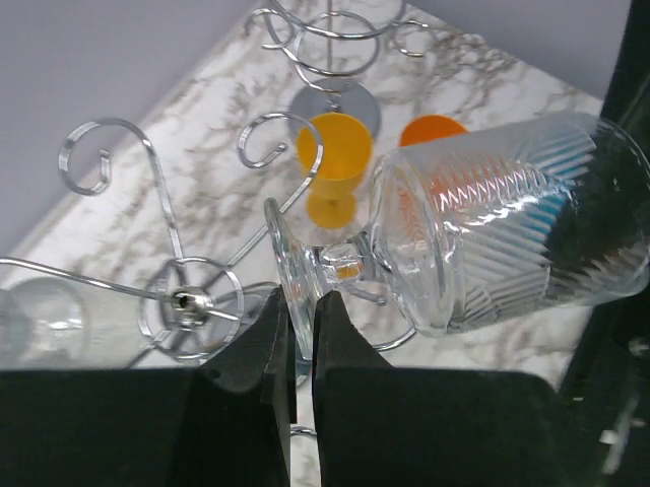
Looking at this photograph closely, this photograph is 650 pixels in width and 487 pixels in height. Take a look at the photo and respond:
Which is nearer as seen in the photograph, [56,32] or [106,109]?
[56,32]

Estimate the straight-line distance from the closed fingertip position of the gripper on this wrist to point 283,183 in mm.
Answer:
470

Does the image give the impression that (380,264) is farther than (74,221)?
No

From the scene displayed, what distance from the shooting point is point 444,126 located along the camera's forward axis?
45.3cm

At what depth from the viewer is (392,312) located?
1.781 ft

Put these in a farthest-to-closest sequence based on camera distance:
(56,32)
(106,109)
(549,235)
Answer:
(106,109) > (56,32) > (549,235)

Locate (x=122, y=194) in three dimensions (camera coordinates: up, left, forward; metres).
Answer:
(0.081, 0.307, 0.589)

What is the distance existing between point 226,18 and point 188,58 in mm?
101

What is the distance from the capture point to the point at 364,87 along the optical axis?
656 millimetres

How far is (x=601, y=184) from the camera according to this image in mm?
117

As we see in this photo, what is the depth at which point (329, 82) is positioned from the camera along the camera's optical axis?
0.633 m

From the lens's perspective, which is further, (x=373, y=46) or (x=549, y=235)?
(x=373, y=46)

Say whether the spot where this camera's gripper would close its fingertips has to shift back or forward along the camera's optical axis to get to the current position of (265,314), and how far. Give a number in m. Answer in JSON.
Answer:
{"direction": "back", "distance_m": 0.036}

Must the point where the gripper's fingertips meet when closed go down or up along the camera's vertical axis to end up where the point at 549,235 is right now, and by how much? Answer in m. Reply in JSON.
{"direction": "up", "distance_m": 0.023}

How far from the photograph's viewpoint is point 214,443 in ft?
0.147

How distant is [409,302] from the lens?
0.132m

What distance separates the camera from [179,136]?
621 millimetres

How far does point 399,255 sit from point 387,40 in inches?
26.56

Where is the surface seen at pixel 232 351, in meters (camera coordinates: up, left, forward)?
(-0.023, 0.021, 0.087)

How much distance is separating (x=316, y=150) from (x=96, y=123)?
326 mm

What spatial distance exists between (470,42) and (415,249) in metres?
0.712

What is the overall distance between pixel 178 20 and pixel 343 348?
65.9cm

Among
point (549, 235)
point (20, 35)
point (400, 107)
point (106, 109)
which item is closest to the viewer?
point (549, 235)

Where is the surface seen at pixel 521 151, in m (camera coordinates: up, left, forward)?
(0.030, -0.060, 0.122)

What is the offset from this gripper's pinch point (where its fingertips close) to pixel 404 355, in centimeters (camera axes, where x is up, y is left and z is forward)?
(-12.3, -10.8, 37.7)

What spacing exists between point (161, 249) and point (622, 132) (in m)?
0.551

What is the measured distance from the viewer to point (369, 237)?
140 mm
